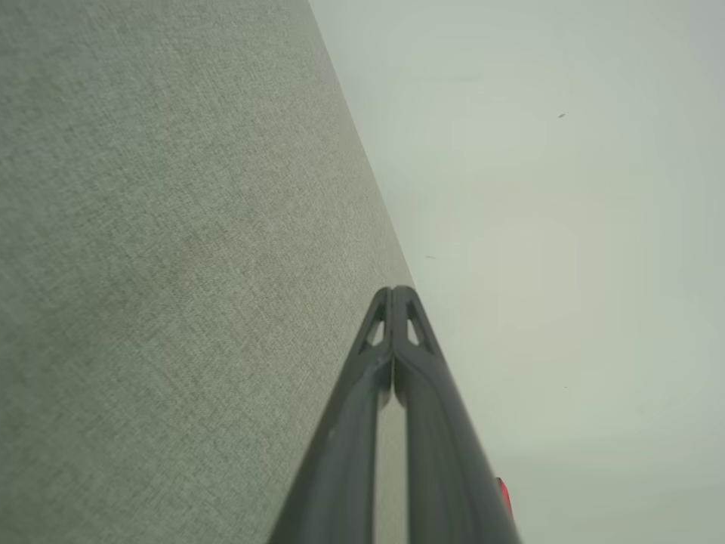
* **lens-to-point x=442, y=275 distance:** 636 millimeters
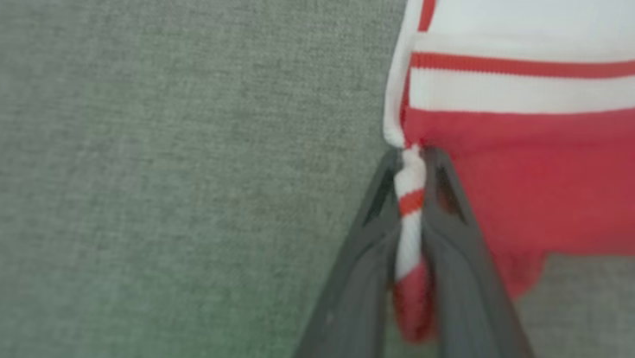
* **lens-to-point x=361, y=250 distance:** 75 millimeters
